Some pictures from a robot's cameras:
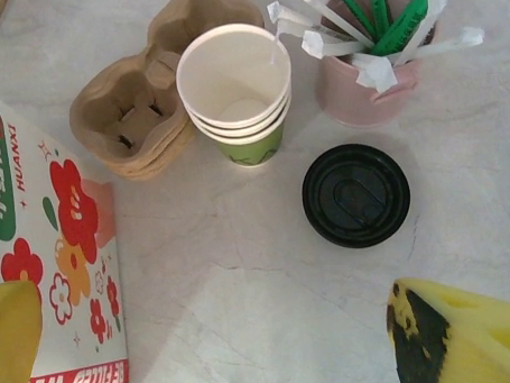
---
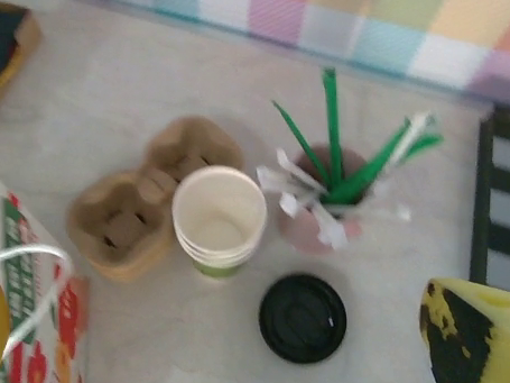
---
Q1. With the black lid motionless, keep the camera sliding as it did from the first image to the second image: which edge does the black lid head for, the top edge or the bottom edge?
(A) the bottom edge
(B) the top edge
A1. (A)

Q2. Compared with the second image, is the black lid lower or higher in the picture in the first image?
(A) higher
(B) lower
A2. (A)

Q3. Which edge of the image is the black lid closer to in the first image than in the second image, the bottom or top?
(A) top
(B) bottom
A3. (A)

